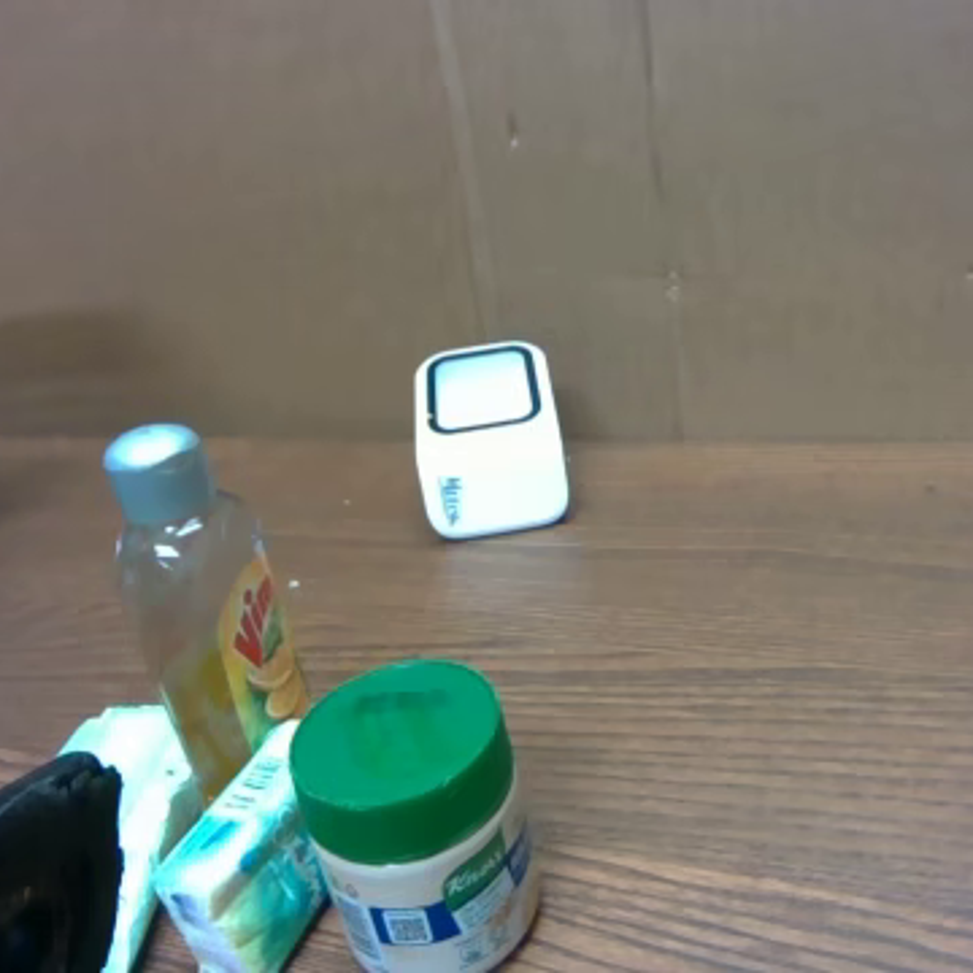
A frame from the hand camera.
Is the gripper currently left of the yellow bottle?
no

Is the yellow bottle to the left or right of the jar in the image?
left

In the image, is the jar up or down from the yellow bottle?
down

